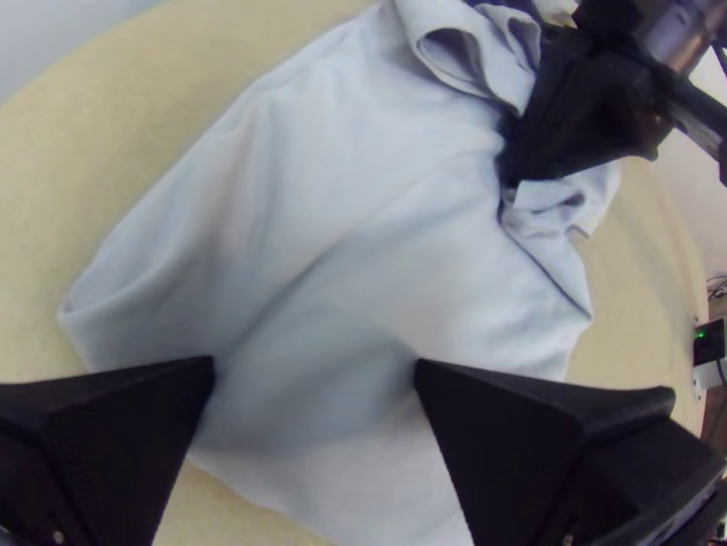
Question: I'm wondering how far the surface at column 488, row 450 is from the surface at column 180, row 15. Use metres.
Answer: 0.252 metres

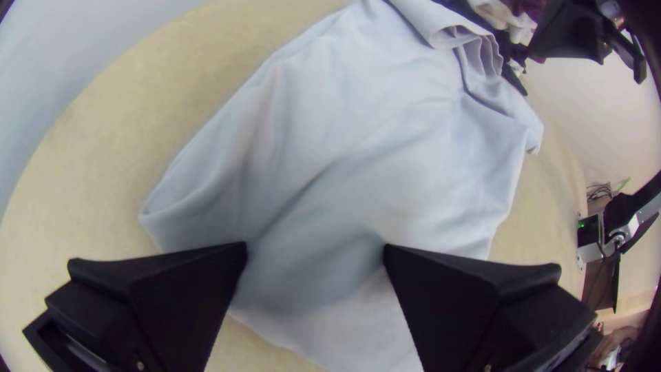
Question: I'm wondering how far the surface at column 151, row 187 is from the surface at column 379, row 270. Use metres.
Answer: 0.117 metres

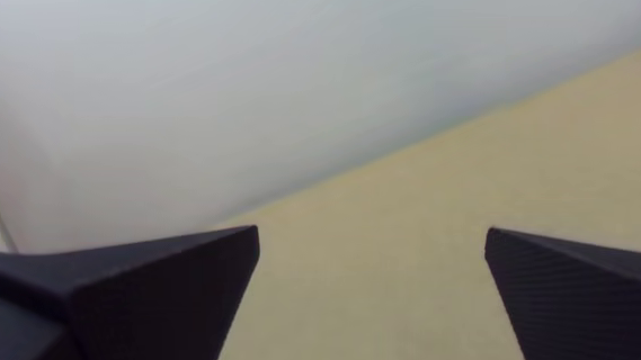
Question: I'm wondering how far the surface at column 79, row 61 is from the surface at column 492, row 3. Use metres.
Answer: 0.686 metres

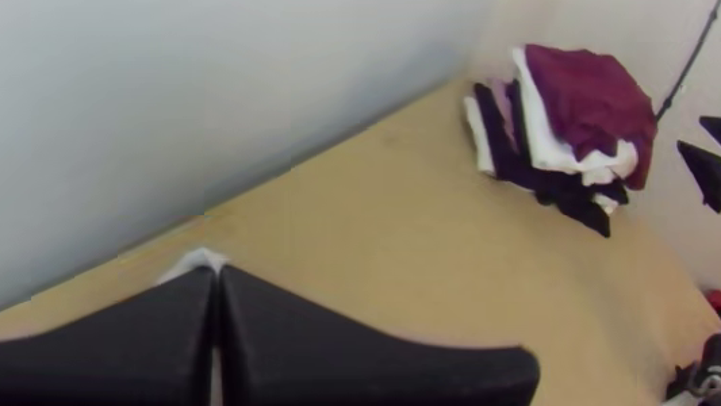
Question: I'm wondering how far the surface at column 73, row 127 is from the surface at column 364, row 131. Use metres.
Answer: 0.450 metres

